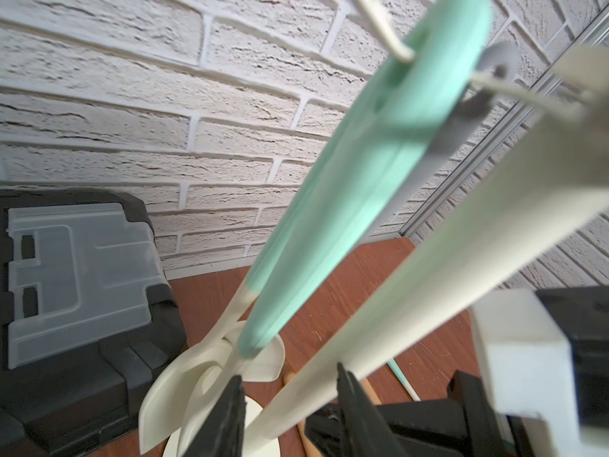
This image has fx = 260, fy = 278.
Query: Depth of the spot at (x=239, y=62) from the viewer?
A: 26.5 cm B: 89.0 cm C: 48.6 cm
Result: A
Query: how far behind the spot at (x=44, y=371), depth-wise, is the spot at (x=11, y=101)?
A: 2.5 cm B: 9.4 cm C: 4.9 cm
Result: C
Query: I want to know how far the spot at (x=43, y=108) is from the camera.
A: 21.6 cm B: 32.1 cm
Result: A
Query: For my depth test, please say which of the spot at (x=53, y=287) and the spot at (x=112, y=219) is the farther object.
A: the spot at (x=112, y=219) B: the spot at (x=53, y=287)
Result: A
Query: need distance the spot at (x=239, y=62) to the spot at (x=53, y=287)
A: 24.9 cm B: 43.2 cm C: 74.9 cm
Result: A
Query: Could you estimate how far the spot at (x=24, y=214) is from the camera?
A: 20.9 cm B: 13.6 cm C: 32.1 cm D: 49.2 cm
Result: A
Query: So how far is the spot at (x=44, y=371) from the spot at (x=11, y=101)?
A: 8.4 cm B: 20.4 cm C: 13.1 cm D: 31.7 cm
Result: B
